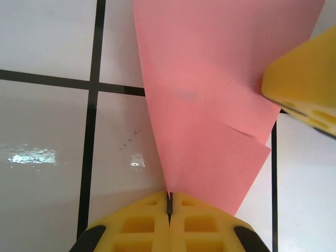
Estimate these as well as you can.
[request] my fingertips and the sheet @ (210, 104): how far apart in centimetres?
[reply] roughly 5.0 cm
